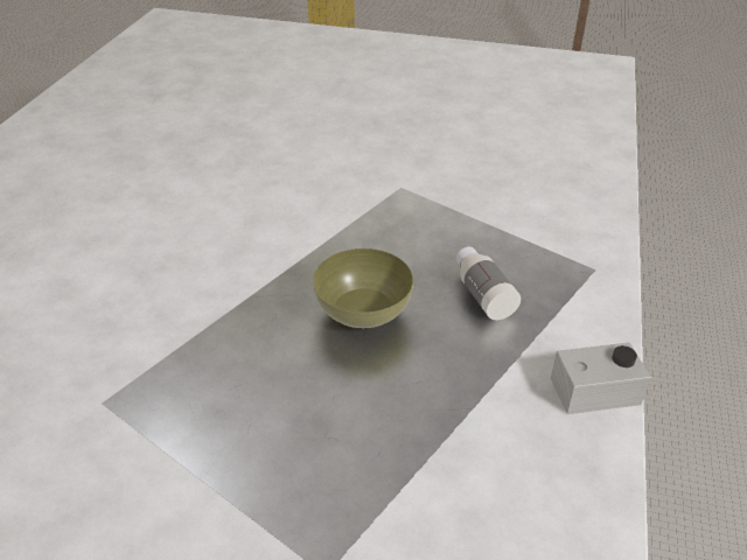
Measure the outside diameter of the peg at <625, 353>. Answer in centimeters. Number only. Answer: 2.6
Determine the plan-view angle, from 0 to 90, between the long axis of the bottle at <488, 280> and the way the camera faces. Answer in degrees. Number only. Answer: 21
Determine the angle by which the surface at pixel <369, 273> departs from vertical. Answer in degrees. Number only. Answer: 37
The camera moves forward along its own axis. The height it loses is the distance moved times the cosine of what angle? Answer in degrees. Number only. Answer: 50
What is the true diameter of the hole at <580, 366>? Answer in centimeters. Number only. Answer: 1.6
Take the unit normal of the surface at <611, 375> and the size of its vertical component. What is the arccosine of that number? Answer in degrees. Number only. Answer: 1
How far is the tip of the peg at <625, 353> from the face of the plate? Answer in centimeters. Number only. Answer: 0.9
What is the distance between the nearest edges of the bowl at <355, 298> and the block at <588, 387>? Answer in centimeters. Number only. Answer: 19.0
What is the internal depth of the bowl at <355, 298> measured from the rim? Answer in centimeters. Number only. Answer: 4.9
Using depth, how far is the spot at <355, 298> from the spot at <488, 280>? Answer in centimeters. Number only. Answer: 17.6
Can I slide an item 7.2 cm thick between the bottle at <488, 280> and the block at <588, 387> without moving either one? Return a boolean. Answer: true
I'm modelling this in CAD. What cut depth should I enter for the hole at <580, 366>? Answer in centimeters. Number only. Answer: 0.4
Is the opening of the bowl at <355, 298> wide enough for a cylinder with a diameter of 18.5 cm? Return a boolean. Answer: false
